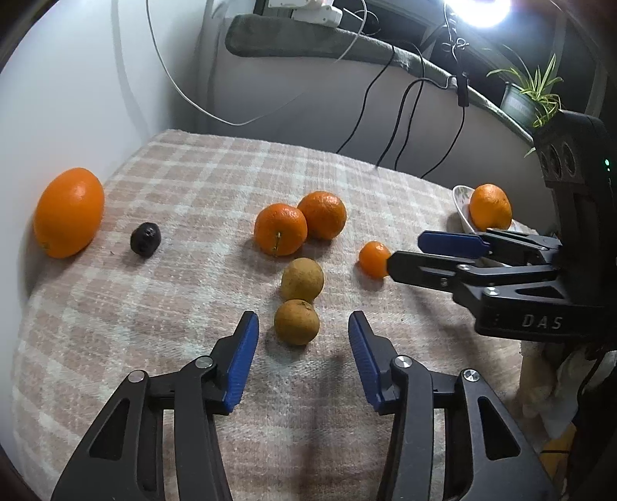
(1) please estimate depth for point (353,325)
Solution: 10.4 centimeters
(2) For this image, determine the depth of point (307,66).
Solution: 31.0 centimeters
(3) how far away is point (397,228) from the camera in this shot
Solution: 22.4 centimeters
(4) Range to point (233,445)?
Solution: 8.4 centimeters
(5) Could you tell me how far apart point (353,325) and point (120,347) really are?
Solution: 13.0 centimeters
(6) the depth at point (120,347)?
Solution: 9.8 centimeters
